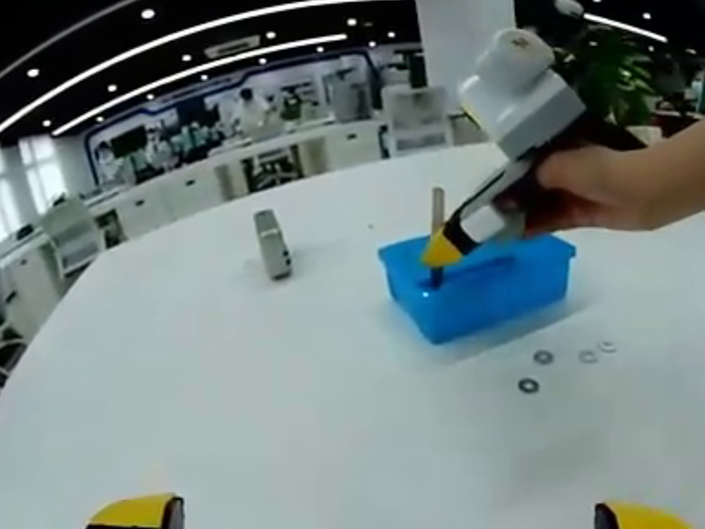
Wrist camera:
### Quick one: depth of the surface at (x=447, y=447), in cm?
Roughly 22.5 centimeters from the viewpoint.

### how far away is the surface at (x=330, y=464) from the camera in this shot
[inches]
Approximately 9.1 inches.

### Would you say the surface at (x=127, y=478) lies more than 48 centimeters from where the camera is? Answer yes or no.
no

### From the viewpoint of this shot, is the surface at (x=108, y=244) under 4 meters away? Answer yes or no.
yes

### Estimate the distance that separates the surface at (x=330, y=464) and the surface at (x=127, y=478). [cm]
roughly 17.8 centimeters

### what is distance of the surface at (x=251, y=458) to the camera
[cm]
Around 24.8 centimeters.

